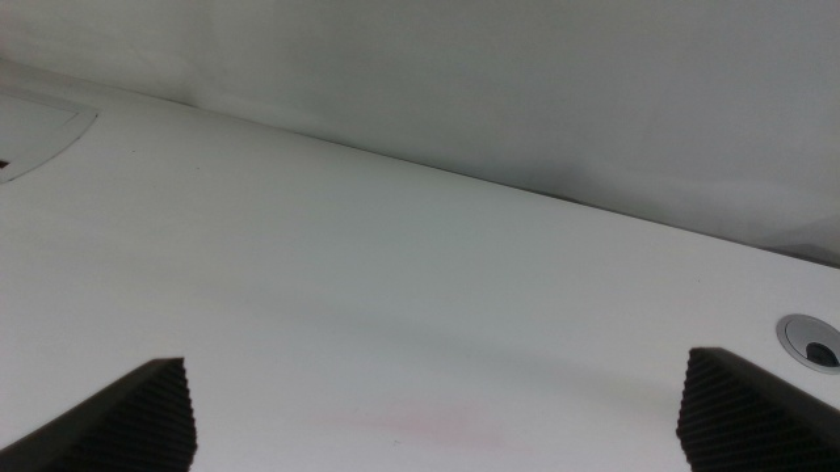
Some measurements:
Q1. The distance from the gripper fingertips to the round grey grommet at pixel (809, 338) is what? Answer in a sentence.
A1. The distance from the fingertips to the round grey grommet at pixel (809, 338) is 437mm.

